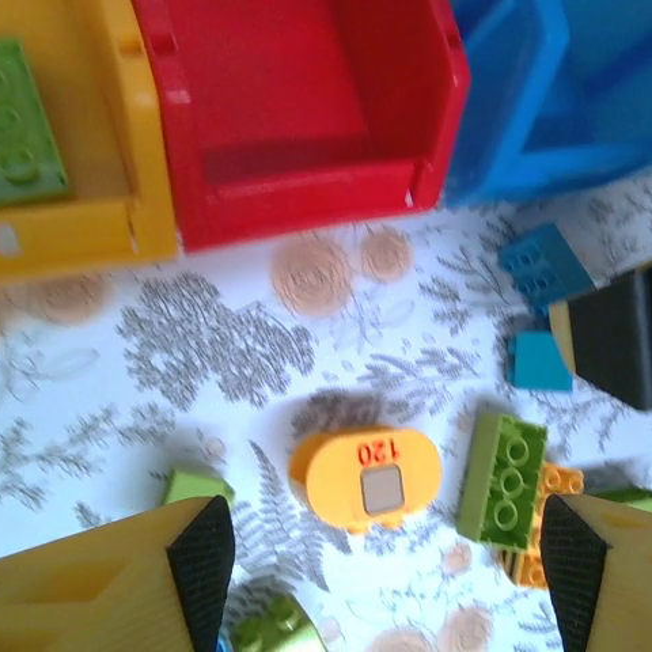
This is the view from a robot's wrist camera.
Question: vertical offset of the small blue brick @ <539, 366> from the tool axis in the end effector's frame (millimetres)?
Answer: 71 millimetres down

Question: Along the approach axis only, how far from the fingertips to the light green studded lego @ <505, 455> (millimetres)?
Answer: 143 millimetres

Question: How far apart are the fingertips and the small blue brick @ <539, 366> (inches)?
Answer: 8.2 inches

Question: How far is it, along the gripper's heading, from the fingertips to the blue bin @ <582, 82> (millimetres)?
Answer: 311 millimetres

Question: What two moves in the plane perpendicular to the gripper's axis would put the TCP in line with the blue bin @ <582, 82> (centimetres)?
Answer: 13.2 centimetres right, 6.6 centimetres up

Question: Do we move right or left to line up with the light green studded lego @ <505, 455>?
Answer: right

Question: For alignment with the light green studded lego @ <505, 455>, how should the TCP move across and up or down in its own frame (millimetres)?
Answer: 63 millimetres right, 104 millimetres down

